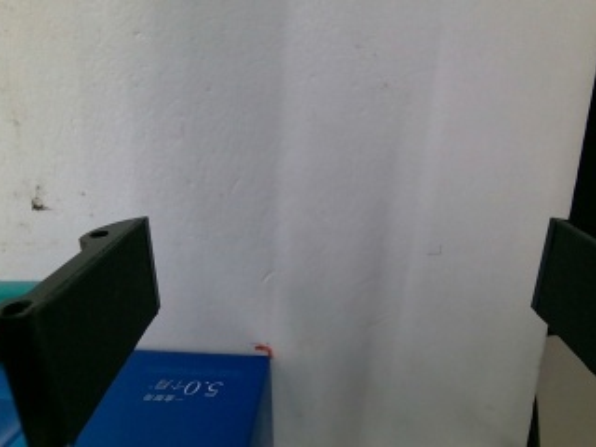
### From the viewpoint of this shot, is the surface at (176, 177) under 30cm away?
Yes

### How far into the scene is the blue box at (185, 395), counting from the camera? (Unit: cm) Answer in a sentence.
I'd say 18.8cm.

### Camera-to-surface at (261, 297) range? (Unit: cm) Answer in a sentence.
The depth is 21.0cm.

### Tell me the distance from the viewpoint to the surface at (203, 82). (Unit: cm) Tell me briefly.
Approximately 18.3cm.

